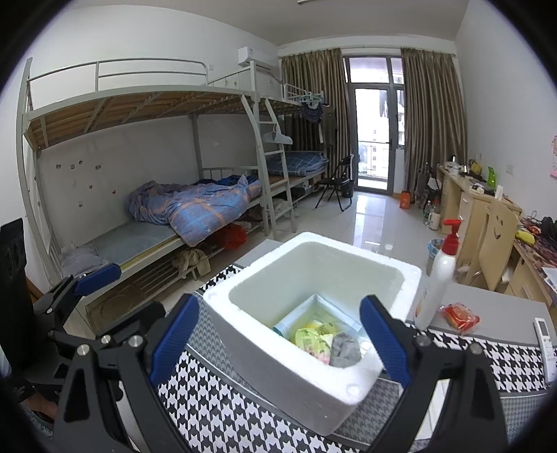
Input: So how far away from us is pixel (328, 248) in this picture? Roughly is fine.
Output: 27 centimeters.
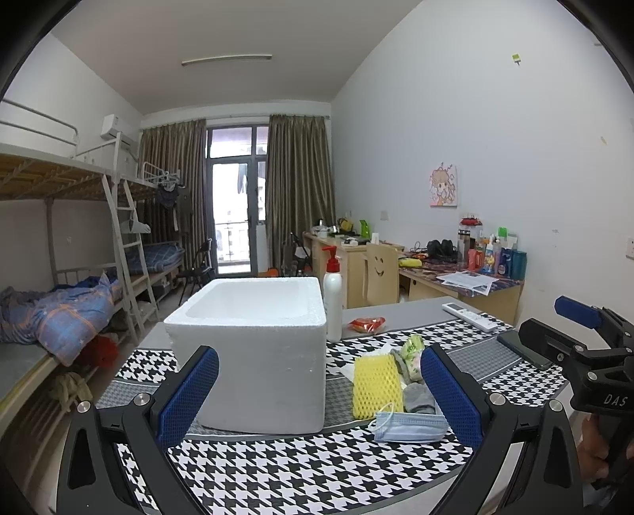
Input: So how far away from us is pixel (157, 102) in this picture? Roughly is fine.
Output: 253 centimeters.
